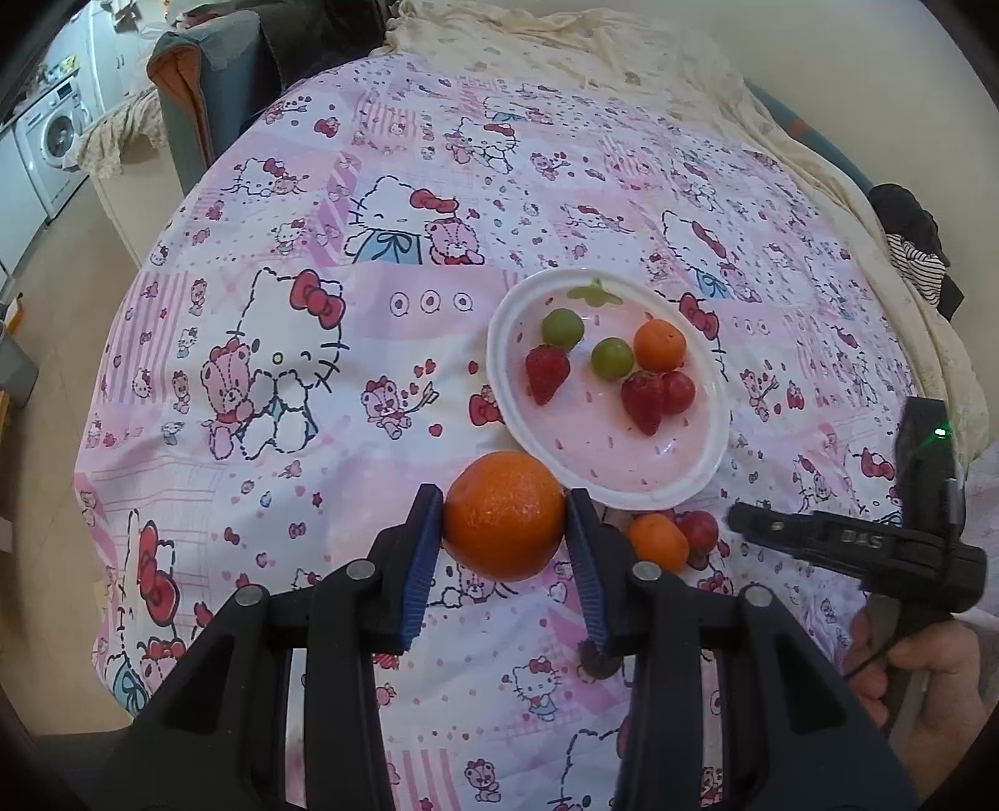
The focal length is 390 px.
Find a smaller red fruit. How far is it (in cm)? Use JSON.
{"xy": [546, 364], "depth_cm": 25.1}
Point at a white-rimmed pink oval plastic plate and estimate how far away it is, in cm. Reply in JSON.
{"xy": [584, 437], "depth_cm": 25.9}
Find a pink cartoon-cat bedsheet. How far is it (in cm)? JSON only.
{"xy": [293, 370], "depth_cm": 21.3}
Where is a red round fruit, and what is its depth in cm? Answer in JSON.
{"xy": [678, 387], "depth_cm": 27.0}
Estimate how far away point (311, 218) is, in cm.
24.9
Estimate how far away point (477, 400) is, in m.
0.243
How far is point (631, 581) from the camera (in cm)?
7.2
